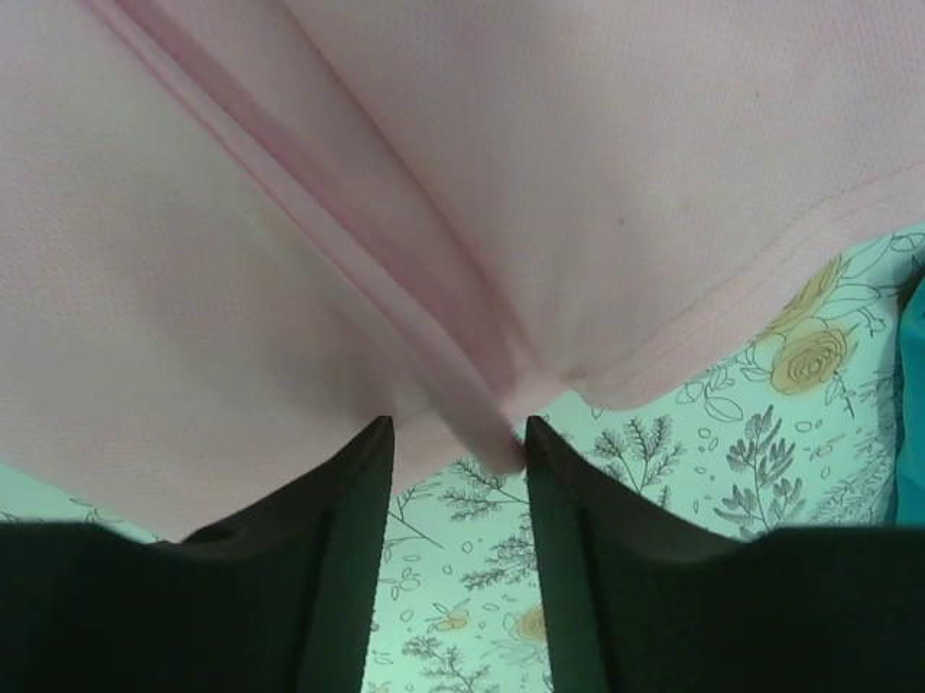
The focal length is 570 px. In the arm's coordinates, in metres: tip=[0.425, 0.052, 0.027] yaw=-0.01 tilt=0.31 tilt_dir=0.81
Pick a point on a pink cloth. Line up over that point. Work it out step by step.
Pink cloth: pixel (294, 220)
Where the gripper would land: (457, 425)
Error right in the image ~ -0.032 m
Error up in the image ~ 0.056 m
Image right, in the arm's axes = (cos(yaw), sin(yaw)) = (cos(-0.01), sin(-0.01)) = (1.000, -0.010)
Image up, in the arm's axes = (-sin(yaw), cos(yaw)) = (0.010, 1.000)
Move = error right * image right + error up * image up = -0.032 * (1.000, -0.010) + 0.056 * (0.010, 1.000) = (-0.031, 0.056) m
Target = tip + move = (0.425, 0.052) + (-0.031, 0.056) = (0.394, 0.108) m
Length of the move = sqrt((-0.031)**2 + 0.056**2) = 0.064 m
Lined up before the move (within 0.02 m)? 0.064 >= 0.02, so no
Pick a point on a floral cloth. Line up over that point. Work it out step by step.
Floral cloth: pixel (778, 436)
Where the gripper would land: (457, 425)
Error right in the image ~ 0.122 m
Error up in the image ~ -0.044 m
Image right, in the arm's axes = (cos(yaw), sin(yaw)) = (cos(-0.01), sin(-0.01)) = (1.000, -0.010)
Image up, in the arm's axes = (-sin(yaw), cos(yaw)) = (0.010, 1.000)
Move = error right * image right + error up * image up = 0.122 * (1.000, -0.010) + (-0.044) * (0.010, 1.000) = (0.122, -0.045) m
Target = tip + move = (0.425, 0.052) + (0.122, -0.045) = (0.547, 0.007) m
Length of the move = sqrt(0.122**2 + (-0.045)**2) = 0.130 m
Lined up before the move (within 0.02 m)? 0.130 >= 0.02, so no
